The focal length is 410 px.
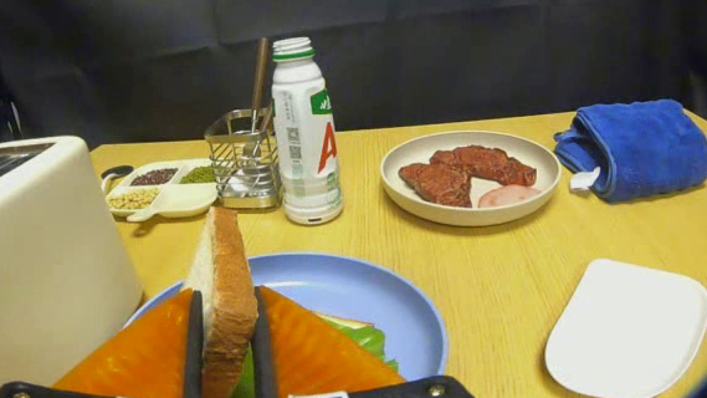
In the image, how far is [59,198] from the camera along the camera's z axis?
196mm

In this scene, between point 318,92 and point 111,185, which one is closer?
point 318,92

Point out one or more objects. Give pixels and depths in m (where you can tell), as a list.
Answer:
- small wire holder [245,156]
- green cap [292,51]: 0.355 m
- pale plate [471,177]: 0.477 m
- leafy greens [364,340]
- rolled blue towel [636,148]
- wooden table [498,264]: 0.345 m

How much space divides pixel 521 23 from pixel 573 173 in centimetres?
37.9

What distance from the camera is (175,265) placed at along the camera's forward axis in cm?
35.8

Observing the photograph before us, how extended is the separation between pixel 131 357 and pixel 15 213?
136mm

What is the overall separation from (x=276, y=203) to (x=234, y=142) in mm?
94

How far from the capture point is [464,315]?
11.40 inches

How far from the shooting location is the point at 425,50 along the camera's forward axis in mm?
679

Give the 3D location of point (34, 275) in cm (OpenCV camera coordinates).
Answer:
(-16.7, 5.8, 17.0)

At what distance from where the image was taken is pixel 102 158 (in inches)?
25.20

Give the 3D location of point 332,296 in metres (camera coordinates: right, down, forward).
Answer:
(-0.012, 0.087, 0.309)

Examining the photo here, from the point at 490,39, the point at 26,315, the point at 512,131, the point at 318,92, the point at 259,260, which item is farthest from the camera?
the point at 490,39

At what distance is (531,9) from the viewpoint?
644 mm

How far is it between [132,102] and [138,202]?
1.236 feet

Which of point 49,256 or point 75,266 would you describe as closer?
point 49,256

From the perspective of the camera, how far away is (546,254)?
1.135 feet

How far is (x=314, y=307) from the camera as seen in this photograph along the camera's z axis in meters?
0.298
